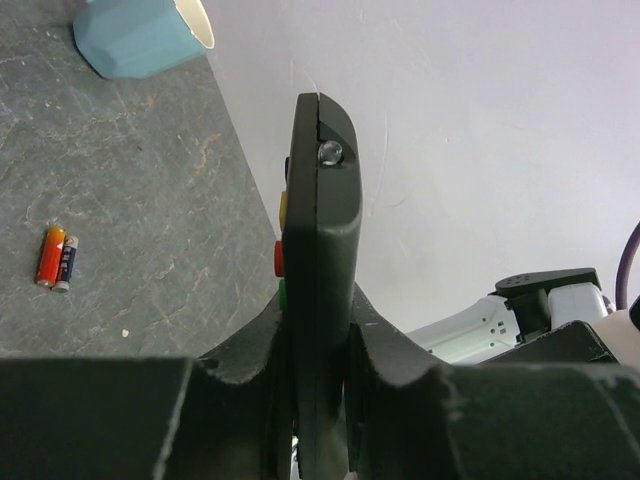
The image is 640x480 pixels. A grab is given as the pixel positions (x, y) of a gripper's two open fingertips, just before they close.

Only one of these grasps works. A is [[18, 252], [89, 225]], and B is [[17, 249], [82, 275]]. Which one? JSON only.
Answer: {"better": "B", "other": "slips"}

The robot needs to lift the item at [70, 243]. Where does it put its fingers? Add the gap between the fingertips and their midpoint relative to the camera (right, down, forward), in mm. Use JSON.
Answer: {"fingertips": [[24, 247], [79, 271]], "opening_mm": 42, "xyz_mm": [-189, 13, 269]}

